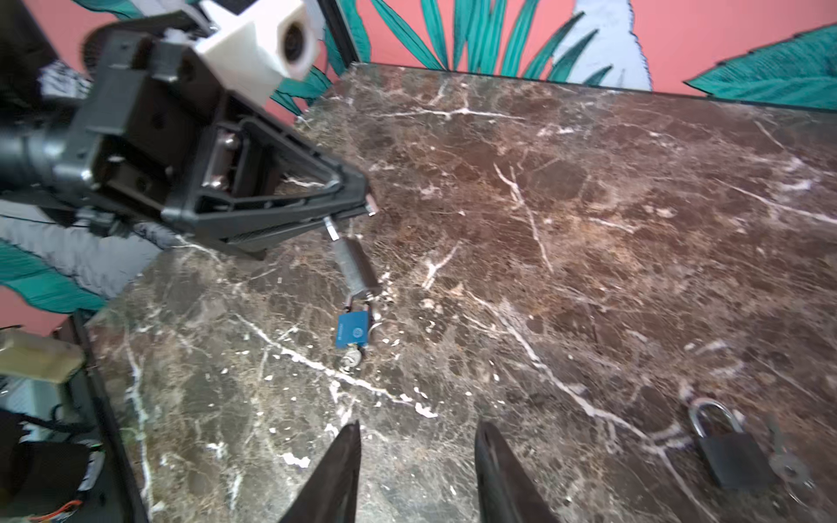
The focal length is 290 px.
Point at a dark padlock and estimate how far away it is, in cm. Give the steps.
Location: (733, 456)
Endpoints: (703, 458), (748, 434)
Apparent size = √((748 − 703)² + (458 − 434)²) = 51 px
Real size ≈ 3.3 cm
Depth = focal length × real size / apparent size = 290 × 3.3 / 51 = 18.8 cm
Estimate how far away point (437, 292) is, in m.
0.329
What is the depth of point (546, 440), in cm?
23.5
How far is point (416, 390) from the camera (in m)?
0.284
